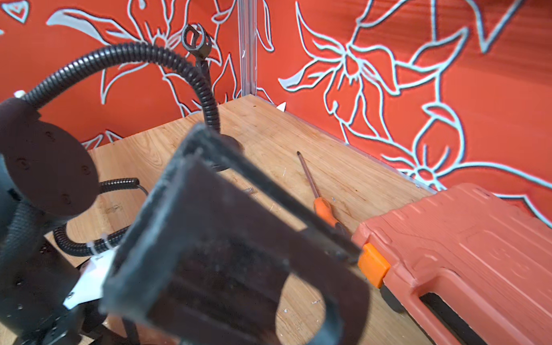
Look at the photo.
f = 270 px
Pixel (x=383, y=171) has a depth from the camera of 52 centimeters.
The orange tool case near (x=498, y=291) has a depth from the camera of 29 centimeters.
Pixel (x=41, y=16) has a depth from the camera of 45 centimeters.
Pixel (x=528, y=323) has a depth from the camera of 26 centimeters.
Pixel (x=416, y=274) has a depth from the camera of 29 centimeters.
Pixel (x=489, y=280) has a depth from the camera of 29 centimeters.
The range from the camera to pixel (x=433, y=229) is 34 centimeters.
Pixel (x=413, y=27) has a depth from the camera of 47 centimeters.
